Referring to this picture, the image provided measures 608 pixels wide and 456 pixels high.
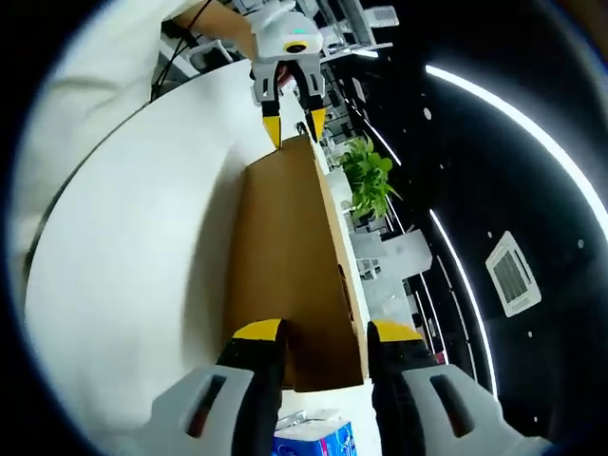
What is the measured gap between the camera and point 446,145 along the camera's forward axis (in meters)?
2.56

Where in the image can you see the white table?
(133, 247)

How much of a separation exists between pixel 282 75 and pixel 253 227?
0.22 meters

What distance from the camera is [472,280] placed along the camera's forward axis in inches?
110.99

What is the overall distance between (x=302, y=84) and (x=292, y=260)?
0.23m

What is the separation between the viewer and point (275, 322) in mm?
101

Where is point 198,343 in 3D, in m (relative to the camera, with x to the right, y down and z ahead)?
(-0.090, 0.083, 0.111)

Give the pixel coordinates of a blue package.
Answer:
(318, 442)

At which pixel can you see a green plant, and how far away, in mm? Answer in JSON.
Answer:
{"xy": [365, 176], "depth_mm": 792}

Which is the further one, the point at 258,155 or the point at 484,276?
the point at 484,276

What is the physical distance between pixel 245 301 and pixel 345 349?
0.09 meters

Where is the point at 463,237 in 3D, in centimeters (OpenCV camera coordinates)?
(256.5, 12.4, 293.6)

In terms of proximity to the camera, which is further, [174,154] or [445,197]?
[445,197]

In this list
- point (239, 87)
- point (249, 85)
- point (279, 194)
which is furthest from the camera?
point (249, 85)

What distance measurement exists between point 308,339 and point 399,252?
18.620ft

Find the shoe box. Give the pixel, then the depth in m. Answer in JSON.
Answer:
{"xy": [285, 256], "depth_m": 0.157}

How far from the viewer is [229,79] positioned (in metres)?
0.29

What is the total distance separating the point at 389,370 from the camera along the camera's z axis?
0.06m

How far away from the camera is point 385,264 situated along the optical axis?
5.42 m

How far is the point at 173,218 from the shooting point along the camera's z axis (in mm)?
131

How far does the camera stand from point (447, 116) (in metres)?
2.18
